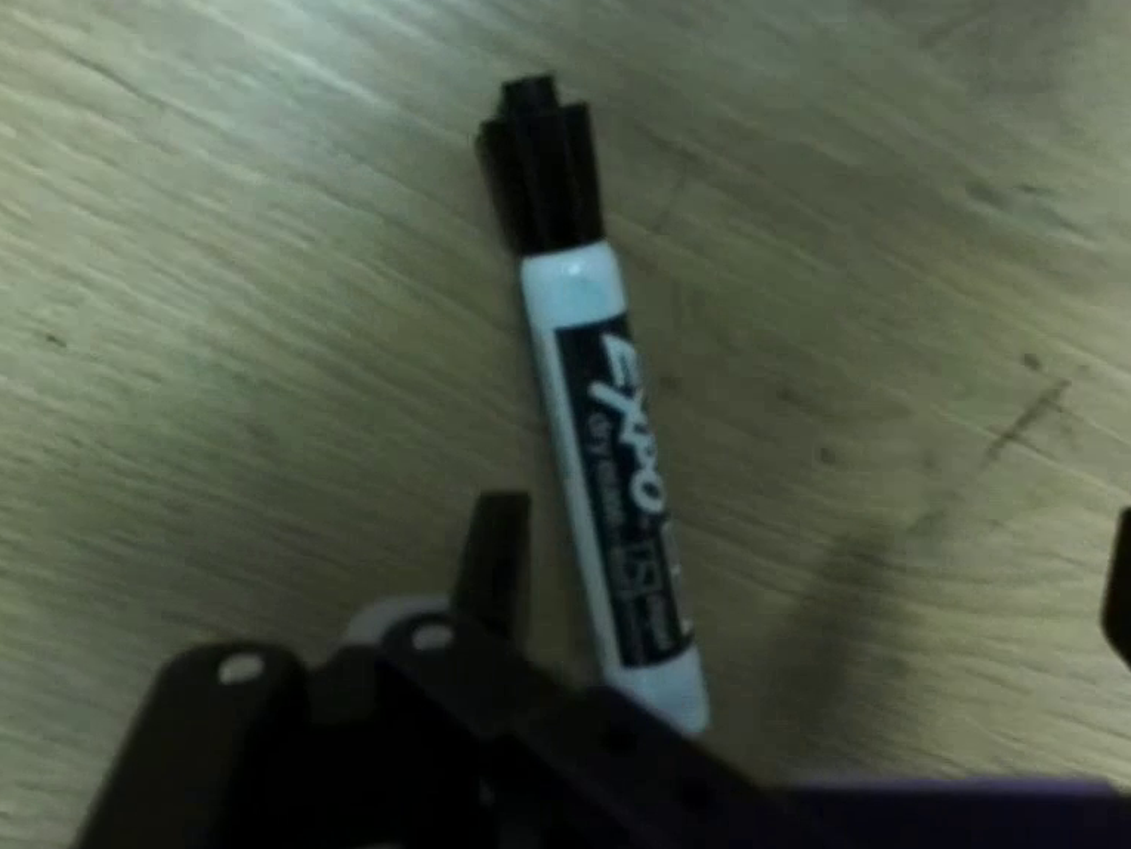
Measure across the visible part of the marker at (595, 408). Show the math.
Actual size ~ 1.8 cm
Opposite edges: (547, 419), (644, 398)
Size in the image = sqrt((644 - 547)**2 + (419 - 398)**2) = 99 px
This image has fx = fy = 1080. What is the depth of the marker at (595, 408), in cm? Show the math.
Depth = focal length * actual size / size in the image = 1080 * 1.8 / 99 = 19.6 cm
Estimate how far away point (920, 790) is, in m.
0.10
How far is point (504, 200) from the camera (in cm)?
19.9
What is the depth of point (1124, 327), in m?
0.23
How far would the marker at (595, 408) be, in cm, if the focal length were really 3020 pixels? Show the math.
Depth = focal length * actual size / size in the image = 3020 * 1.8 / 99 = 54.9 cm
